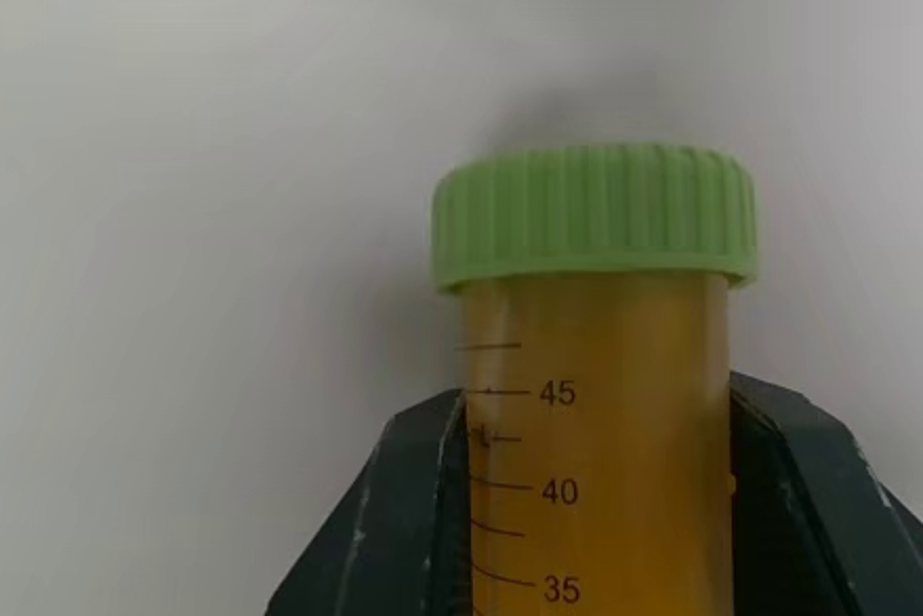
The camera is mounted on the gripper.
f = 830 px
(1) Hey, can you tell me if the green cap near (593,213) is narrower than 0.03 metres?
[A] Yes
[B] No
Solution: A
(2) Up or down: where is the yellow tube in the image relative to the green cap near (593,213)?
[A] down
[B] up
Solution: A
